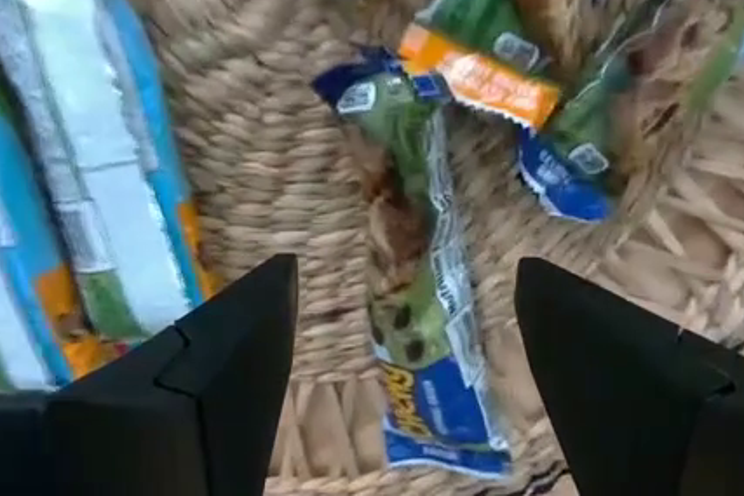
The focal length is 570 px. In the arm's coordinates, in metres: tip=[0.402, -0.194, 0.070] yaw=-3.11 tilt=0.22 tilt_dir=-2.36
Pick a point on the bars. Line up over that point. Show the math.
Bars: at (415, 270)
Going straight down, the gripper lands at: (380, 229)
Gap right in the image ≈ 0.009 m
Gap up in the image ≈ -0.011 m
Image right, in the arm's axes = (cos(yaw), sin(yaw)) = (cos(-3.11), sin(-3.11)) = (-1.000, -0.032)
Image up, in the arm's axes = (-sin(yaw), cos(yaw)) = (0.032, -1.000)
Move = gap right * image right + gap up * image up = 0.009 * (-1.000, -0.032) + (-0.011) * (0.032, -1.000) = (-0.009, 0.011) m
New position = tip + move = (0.402, -0.194) + (-0.009, 0.011) = (0.393, -0.183) m
Distance to move = sqrt((-0.009)^2 + 0.011^2) = 0.014 m
Lined up to begin with (within 0.02 m)? 0.014 < 0.02, so yes
